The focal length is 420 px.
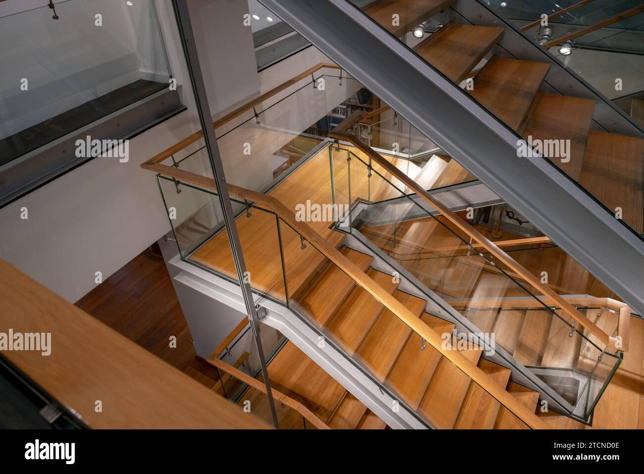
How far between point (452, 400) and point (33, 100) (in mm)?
3371

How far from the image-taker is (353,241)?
3.27 m

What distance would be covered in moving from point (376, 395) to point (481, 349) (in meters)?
0.94

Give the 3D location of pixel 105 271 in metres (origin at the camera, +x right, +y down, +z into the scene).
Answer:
(-1.62, 0.26, 3.14)

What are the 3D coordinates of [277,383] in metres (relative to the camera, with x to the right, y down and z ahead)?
(-0.42, 1.37, 3.94)

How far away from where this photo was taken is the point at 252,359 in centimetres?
359

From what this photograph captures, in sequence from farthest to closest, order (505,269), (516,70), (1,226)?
(505,269), (1,226), (516,70)

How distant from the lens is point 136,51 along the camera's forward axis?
3.02 meters

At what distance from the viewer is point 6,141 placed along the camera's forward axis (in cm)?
240

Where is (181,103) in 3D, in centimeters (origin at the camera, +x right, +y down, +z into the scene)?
(-111, -105, 331)

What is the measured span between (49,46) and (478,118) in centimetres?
261

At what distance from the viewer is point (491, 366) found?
3.28 m

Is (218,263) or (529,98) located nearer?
(529,98)

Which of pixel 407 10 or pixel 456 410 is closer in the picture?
pixel 407 10

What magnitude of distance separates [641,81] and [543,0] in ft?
2.52

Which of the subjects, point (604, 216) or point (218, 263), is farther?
point (218, 263)

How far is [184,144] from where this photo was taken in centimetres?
303

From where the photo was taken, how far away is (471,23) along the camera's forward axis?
2.09 metres

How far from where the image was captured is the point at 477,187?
331 cm

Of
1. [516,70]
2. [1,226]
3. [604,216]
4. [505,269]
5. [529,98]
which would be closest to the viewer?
[604,216]

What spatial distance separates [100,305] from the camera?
618 centimetres

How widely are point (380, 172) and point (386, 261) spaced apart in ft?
2.37

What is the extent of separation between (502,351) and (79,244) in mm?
3124
